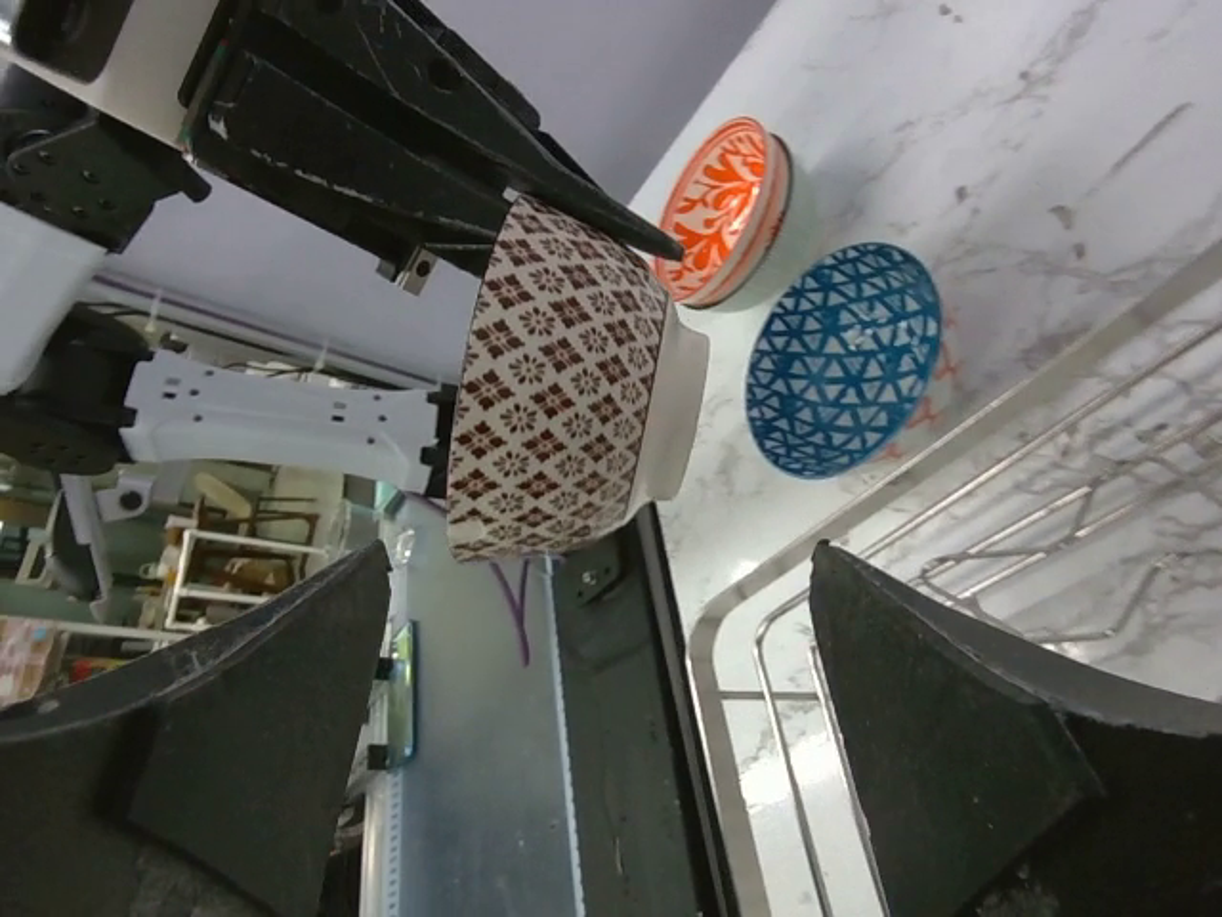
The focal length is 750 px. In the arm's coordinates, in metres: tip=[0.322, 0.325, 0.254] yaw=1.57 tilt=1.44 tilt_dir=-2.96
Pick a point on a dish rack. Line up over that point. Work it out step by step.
Dish rack: at (1104, 440)
Where the gripper would land: (1123, 690)
Gap right in the picture: about 0.023 m (as if seen from straight overhead; perspective puts the point's pixel left of the landing spot)
Gap up in the picture: about 0.094 m
Picture right, in the arm's axes = (cos(yaw), sin(yaw)) = (cos(1.57), sin(1.57)) = (0.001, 1.000)
Picture up, in the arm's axes = (-sin(yaw), cos(yaw)) = (-1.000, 0.001)
Move = gap right * picture right + gap up * picture up = 0.023 * (0.001, 1.000) + 0.094 * (-1.000, 0.001) = (-0.094, 0.023) m
Target = tip + move = (0.322, 0.325) + (-0.094, 0.023) = (0.228, 0.348) m
Distance to move = sqrt((-0.094)^2 + 0.023^2) = 0.097 m
Lined up already (within 0.02 m)? 0.097 >= 0.02, so no
